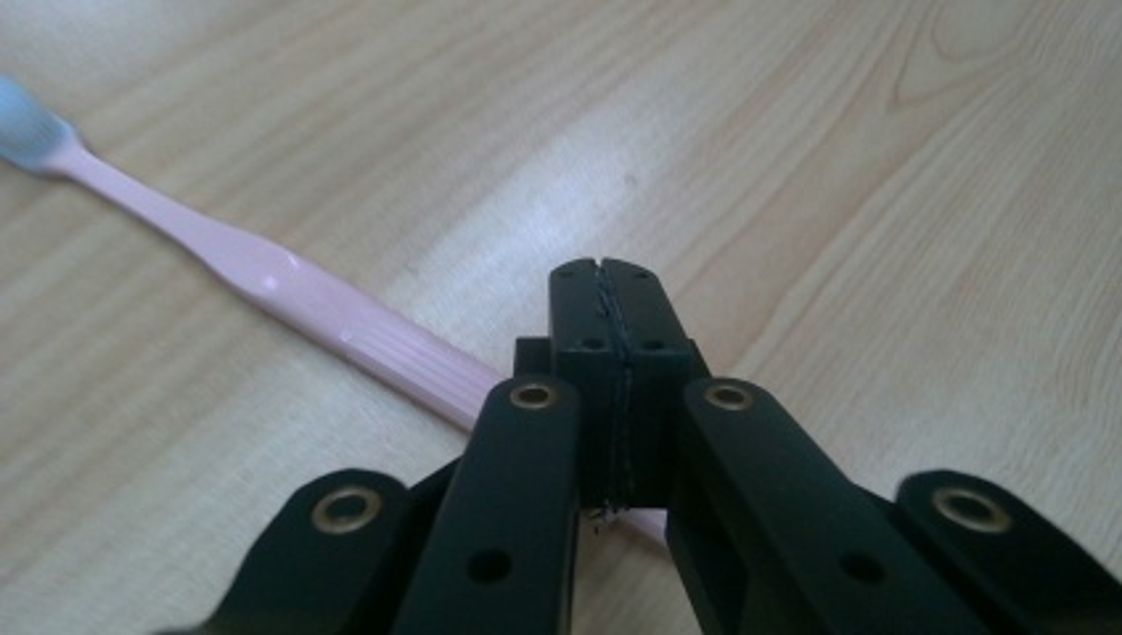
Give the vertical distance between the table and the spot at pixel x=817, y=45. 0 in
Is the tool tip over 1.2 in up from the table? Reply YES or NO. NO
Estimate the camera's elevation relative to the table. 5 in
